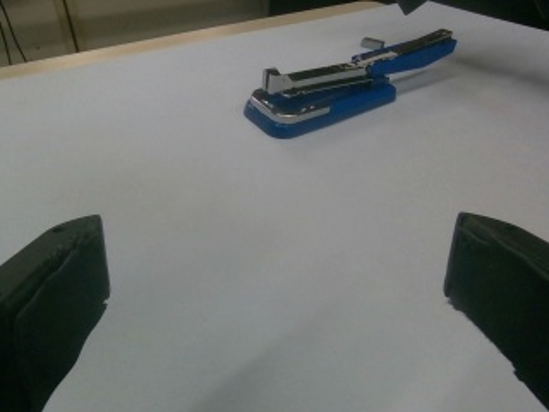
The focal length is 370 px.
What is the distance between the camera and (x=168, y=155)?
0.846 feet

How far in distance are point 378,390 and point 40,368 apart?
13.0cm

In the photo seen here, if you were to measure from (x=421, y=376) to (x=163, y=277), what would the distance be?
0.401 ft

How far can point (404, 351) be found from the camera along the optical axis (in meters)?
0.17

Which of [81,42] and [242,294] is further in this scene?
[81,42]

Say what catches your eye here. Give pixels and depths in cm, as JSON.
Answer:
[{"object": "blue stapler", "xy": [338, 84], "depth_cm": 30.5}]

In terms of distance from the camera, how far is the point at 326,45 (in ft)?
1.44

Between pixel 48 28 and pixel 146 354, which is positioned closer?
pixel 146 354

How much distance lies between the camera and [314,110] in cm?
28.7

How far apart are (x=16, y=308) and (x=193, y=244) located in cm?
14.2

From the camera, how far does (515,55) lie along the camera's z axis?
0.45 m

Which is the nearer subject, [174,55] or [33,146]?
[33,146]

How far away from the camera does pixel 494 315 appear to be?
0.08 metres

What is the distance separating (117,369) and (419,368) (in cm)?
12.5

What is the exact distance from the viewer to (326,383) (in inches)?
5.97

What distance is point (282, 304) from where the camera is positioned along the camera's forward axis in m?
0.18

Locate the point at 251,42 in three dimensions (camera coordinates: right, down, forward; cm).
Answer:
(-2.8, -19.2, 43.5)

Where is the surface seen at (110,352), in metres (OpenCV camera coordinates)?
(-0.069, 0.062, 0.151)
